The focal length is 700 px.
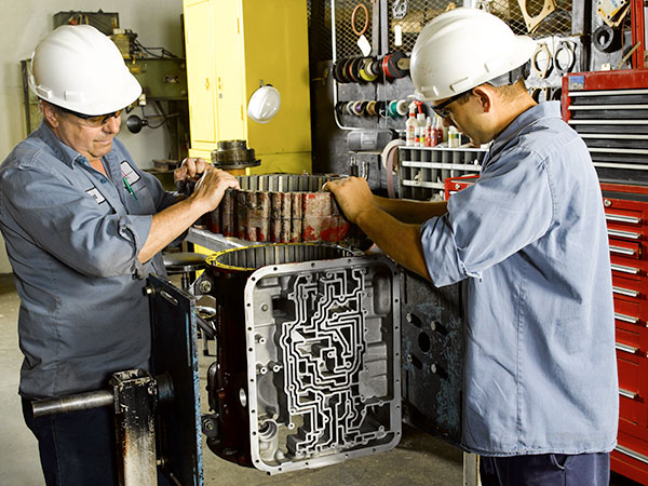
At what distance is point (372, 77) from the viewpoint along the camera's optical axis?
393 centimetres

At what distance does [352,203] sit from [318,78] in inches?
126

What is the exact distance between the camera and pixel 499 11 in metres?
3.10

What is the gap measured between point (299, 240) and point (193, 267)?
1248 mm

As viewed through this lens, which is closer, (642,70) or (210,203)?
(210,203)

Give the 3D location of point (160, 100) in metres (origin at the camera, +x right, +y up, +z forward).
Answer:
(-1.36, 1.18, 5.80)

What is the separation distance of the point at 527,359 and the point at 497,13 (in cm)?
224

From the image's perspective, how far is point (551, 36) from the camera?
9.59 ft

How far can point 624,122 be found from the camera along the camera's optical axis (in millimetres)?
2186

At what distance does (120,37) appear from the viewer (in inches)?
204

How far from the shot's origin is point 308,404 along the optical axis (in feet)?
4.67

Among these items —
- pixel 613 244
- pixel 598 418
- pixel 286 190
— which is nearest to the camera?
pixel 598 418

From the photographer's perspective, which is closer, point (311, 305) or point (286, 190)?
point (311, 305)

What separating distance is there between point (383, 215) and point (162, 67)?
445 centimetres

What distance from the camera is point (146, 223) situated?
4.49 feet

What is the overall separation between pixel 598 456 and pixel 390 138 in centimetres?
263

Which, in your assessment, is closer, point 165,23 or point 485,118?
point 485,118

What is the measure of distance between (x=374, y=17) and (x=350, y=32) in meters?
0.36

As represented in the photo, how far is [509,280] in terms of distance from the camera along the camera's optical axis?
4.19 feet

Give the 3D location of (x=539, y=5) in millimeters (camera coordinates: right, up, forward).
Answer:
(909, 1000, 2949)

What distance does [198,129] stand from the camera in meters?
5.01

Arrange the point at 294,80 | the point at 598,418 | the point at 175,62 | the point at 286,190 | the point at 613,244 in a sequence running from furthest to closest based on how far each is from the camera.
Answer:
the point at 175,62, the point at 294,80, the point at 613,244, the point at 286,190, the point at 598,418

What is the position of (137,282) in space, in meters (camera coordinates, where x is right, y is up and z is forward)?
(-0.41, -0.09, 1.53)
